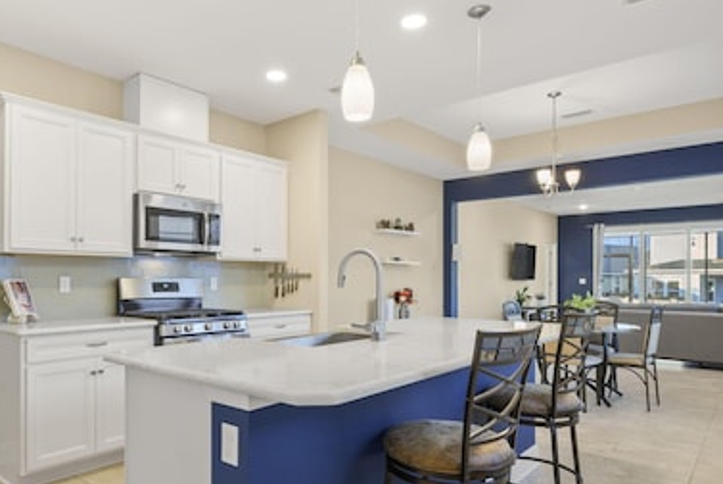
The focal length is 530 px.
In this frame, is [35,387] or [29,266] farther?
[29,266]

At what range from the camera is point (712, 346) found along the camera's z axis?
7.38m

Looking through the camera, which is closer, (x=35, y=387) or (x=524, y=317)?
(x=35, y=387)

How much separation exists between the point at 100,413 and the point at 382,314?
189 cm

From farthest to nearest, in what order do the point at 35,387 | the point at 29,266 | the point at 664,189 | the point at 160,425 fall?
the point at 664,189
the point at 29,266
the point at 35,387
the point at 160,425

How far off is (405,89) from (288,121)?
3.88ft

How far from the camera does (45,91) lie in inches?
135

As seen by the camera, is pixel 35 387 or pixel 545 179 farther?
pixel 545 179

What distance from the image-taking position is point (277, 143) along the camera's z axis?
5.03m

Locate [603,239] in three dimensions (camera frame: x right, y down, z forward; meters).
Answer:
(5.19, -0.02, 12.43)

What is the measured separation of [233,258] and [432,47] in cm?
221

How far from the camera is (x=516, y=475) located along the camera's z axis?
126 inches

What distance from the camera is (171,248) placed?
3.77 m

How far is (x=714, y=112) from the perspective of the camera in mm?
5456

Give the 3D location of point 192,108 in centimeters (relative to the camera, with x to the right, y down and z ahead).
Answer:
(-136, -105, 411)

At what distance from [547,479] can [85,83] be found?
4058 mm

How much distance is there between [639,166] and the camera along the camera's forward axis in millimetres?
6323

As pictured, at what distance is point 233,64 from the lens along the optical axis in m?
3.68

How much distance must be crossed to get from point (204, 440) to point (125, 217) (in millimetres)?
2424

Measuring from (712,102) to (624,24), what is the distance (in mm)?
2695

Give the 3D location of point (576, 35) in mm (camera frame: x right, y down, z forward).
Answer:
(1279, -1252, 3505)

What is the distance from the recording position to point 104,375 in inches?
120

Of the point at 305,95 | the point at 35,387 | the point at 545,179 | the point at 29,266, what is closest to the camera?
the point at 35,387
